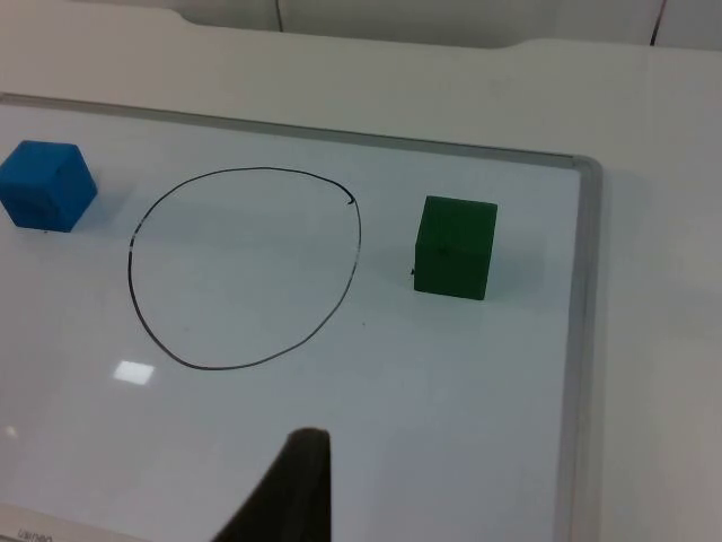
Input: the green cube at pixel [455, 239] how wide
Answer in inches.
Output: approximately 1.9 in
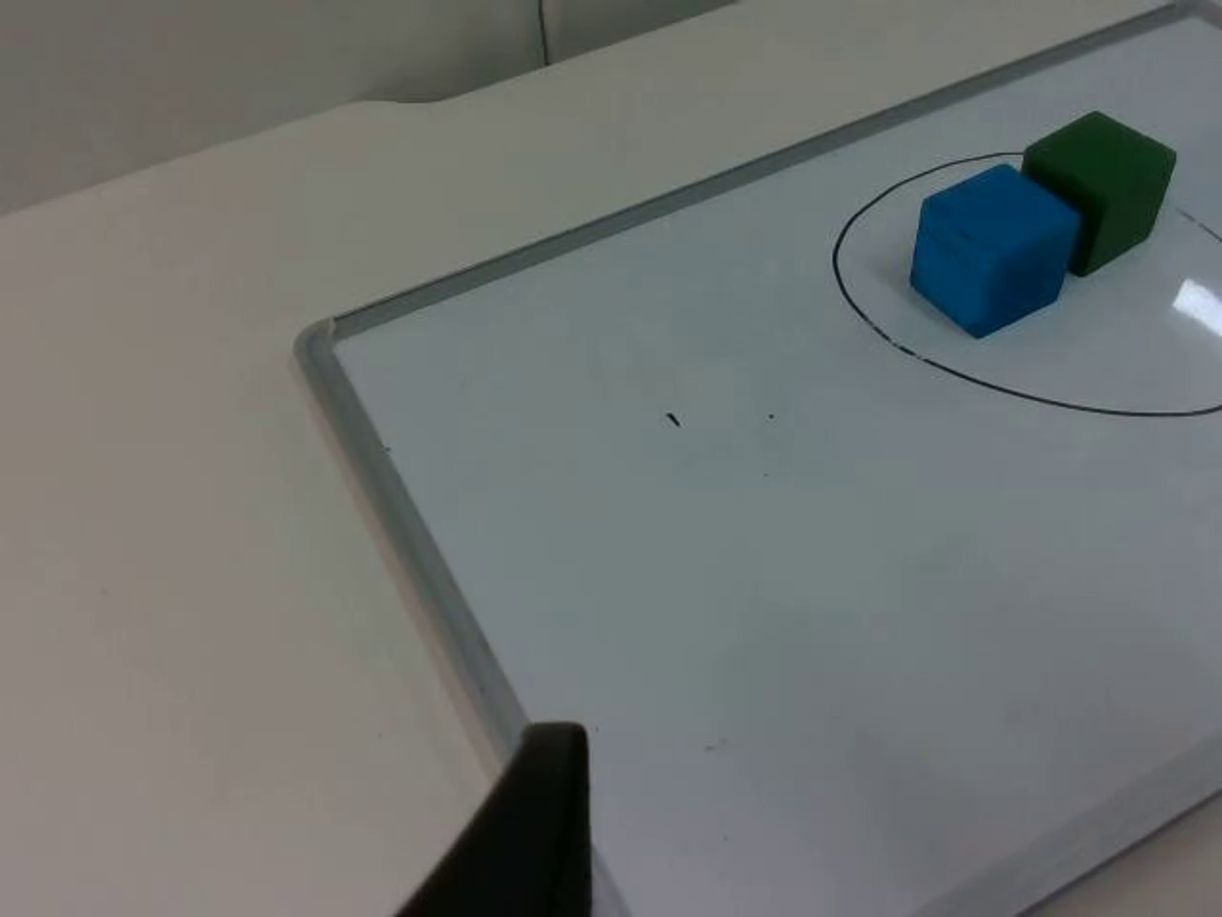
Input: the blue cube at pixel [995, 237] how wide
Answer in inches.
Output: approximately 3.1 in
